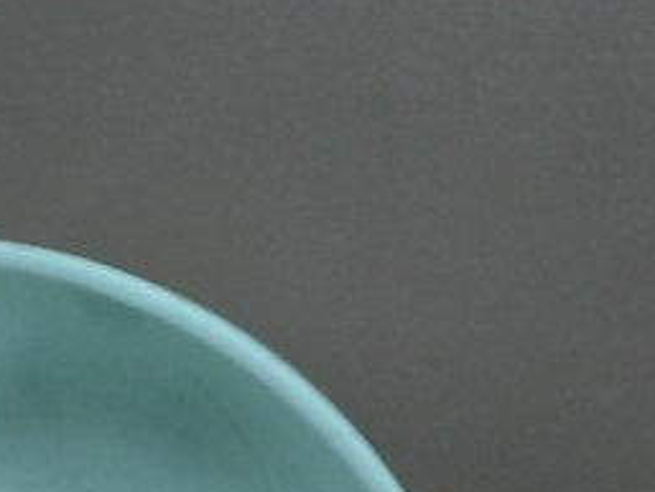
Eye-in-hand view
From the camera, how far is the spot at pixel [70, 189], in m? 0.190 m
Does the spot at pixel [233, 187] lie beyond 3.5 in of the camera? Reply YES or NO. YES
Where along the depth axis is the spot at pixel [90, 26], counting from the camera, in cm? 18.7 cm
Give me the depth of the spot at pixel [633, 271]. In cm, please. 18.3 cm
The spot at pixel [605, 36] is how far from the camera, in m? 0.180 m
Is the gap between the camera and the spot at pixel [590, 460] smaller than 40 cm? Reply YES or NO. YES
